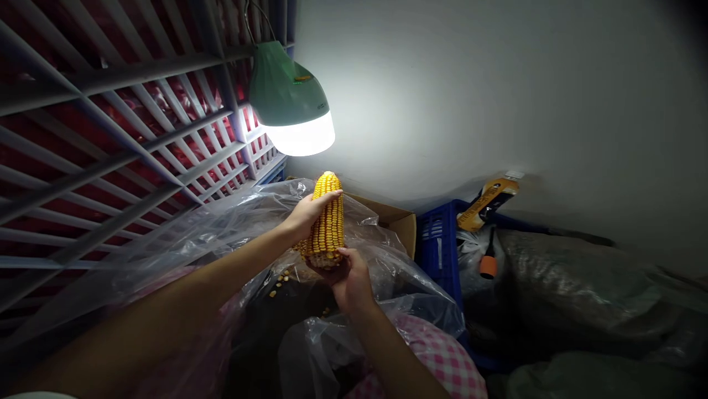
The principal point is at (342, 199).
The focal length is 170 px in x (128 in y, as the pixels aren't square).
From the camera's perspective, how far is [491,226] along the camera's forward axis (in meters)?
0.53

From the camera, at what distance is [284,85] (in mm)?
181

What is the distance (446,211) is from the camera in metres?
0.53

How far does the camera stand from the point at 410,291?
45.0cm

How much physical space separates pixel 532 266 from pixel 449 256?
0.20 metres

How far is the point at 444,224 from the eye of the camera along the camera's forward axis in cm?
50.0

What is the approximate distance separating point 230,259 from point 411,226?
0.51m

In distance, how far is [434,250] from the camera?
0.49 metres

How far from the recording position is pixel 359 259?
23.1 centimetres

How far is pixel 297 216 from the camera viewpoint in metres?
0.25

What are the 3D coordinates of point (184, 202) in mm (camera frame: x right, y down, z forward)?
(-215, 5, 236)

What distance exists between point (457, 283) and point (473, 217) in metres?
0.22

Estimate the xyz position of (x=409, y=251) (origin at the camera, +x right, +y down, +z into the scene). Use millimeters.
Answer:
(201, 206, 514)

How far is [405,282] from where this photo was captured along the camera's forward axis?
1.459 ft

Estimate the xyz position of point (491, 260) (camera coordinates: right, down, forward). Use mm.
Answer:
(366, 200, 424)

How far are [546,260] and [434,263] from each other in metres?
0.24

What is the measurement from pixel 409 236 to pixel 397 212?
0.368ft

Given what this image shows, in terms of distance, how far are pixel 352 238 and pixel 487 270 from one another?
0.34 meters
